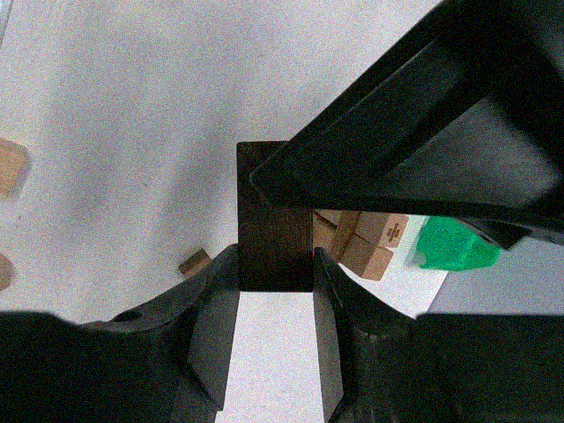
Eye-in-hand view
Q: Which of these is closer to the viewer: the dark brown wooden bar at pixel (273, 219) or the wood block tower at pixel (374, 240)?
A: the dark brown wooden bar
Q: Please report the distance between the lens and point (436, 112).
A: about 9.9 centimeters
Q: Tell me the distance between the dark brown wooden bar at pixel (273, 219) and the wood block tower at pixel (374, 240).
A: about 18.0 centimeters
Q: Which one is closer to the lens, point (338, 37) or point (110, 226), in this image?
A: point (110, 226)
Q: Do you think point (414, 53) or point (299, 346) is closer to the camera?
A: point (414, 53)
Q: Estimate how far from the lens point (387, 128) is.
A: about 10.1 centimeters
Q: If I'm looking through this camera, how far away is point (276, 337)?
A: about 45.3 centimeters
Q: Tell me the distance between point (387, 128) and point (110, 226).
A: about 25.6 centimeters
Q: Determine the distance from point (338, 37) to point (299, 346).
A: about 39.3 centimeters
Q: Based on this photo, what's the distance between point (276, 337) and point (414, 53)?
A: about 41.9 centimeters
